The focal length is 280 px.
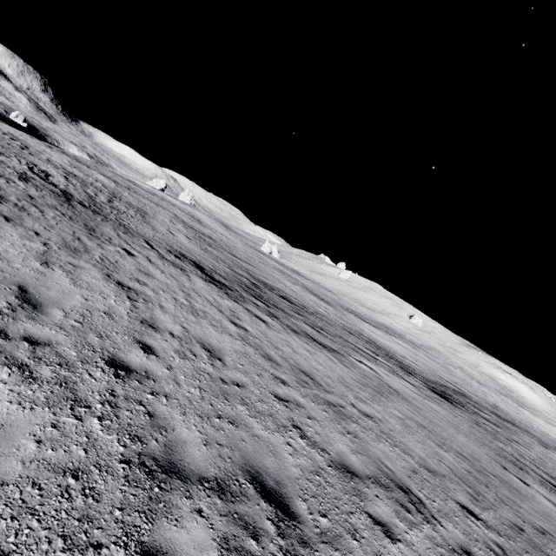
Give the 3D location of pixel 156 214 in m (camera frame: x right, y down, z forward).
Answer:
(-13.04, -6.87, 29.91)

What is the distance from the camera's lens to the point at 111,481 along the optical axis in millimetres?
3301

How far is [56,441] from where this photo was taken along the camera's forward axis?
133 inches

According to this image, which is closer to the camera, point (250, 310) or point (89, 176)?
point (250, 310)

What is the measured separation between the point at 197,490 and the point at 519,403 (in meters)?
68.6

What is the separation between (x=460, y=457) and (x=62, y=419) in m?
13.4

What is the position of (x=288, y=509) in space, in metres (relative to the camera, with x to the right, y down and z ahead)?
(0.17, 3.58, 4.30)

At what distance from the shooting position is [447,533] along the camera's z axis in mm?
5918

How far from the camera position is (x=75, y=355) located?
483 cm

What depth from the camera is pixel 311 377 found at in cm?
1010

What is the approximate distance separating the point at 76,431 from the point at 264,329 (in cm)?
906

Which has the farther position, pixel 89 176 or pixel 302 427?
pixel 89 176

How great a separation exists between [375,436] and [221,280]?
11906mm

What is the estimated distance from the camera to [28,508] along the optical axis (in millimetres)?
2680

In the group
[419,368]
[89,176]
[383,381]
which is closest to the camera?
[383,381]

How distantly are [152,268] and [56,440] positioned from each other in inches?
356

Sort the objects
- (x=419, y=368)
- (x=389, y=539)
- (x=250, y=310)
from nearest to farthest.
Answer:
1. (x=389, y=539)
2. (x=250, y=310)
3. (x=419, y=368)

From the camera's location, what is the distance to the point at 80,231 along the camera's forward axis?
11062 mm

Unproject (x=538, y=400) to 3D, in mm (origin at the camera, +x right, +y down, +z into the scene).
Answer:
(57180, 26824, 61094)

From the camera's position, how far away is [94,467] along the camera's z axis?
334cm

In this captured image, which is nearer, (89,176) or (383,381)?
(383,381)

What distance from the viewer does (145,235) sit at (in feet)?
55.7

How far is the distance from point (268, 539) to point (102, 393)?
319 cm
